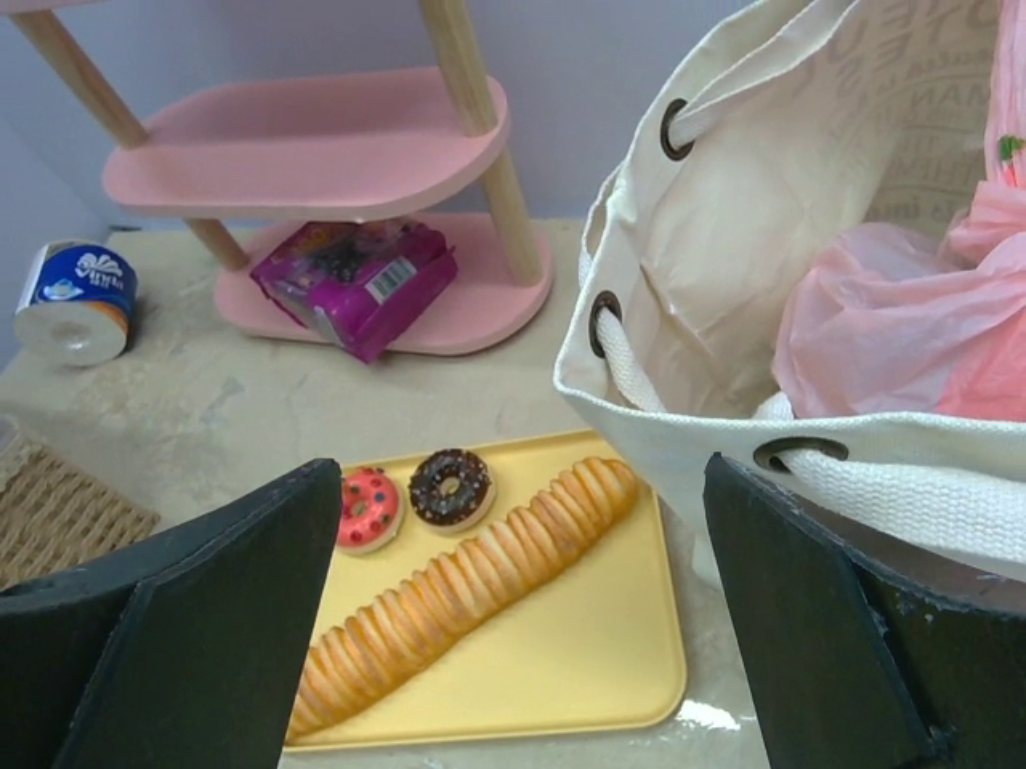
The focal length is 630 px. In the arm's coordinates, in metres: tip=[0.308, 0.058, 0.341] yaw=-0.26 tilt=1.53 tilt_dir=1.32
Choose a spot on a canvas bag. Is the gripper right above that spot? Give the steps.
Canvas bag: at (818, 119)
Going straight down, the gripper lands at: (641, 721)
Gap right in the picture ≈ 0.135 m
Gap up in the picture ≈ 0.221 m
Picture right, in the arm's axes = (cos(yaw), sin(yaw)) = (cos(-0.26), sin(-0.26)) = (0.966, -0.257)
Picture up, in the arm's axes = (-sin(yaw), cos(yaw)) = (0.257, 0.966)
Move = gap right · picture right + gap up · picture up = 0.135 · (0.966, -0.257) + 0.221 · (0.257, 0.966) = (0.187, 0.179) m
Target = tip + move = (0.308, 0.058) + (0.187, 0.179) = (0.495, 0.237) m
Length of the move = √(0.187² + 0.179²) = 0.259 m
Lined up (within 0.02 m)? 0.259 ≥ 0.02, so no
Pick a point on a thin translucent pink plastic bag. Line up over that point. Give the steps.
Thin translucent pink plastic bag: at (888, 329)
Going straight down, the gripper lands at: (641, 721)
Gap right in the picture ≈ 0.135 m
Gap up in the picture ≈ 0.105 m
Picture right, in the arm's axes = (cos(yaw), sin(yaw)) = (cos(-0.26), sin(-0.26)) = (0.966, -0.257)
Picture up, in the arm's axes = (-sin(yaw), cos(yaw)) = (0.257, 0.966)
Move = gap right · picture right + gap up · picture up = 0.135 · (0.966, -0.257) + 0.105 · (0.257, 0.966) = (0.157, 0.067) m
Target = tip + move = (0.308, 0.058) + (0.157, 0.067) = (0.465, 0.125) m
Length of the move = √(0.157² + 0.067²) = 0.171 m
Already lined up (within 0.02 m)? 0.171 ≥ 0.02, so no
